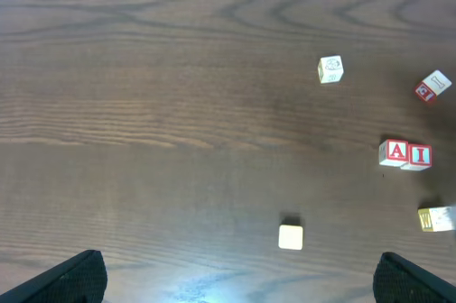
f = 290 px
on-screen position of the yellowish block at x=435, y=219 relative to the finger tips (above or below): Above.
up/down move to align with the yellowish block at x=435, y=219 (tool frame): Down: 6.4 inches.
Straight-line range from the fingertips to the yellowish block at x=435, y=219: 15.3 inches.
